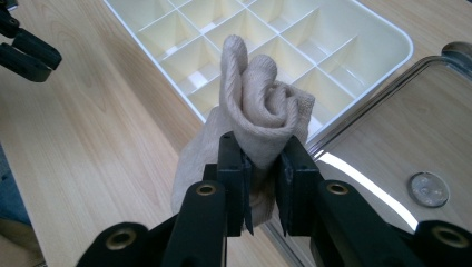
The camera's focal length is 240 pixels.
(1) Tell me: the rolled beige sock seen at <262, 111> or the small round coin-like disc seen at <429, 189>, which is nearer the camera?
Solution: the rolled beige sock
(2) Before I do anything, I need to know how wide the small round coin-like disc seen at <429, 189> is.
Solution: 3.8 centimetres
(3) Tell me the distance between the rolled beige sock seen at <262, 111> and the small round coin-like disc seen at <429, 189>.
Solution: 25.3 centimetres
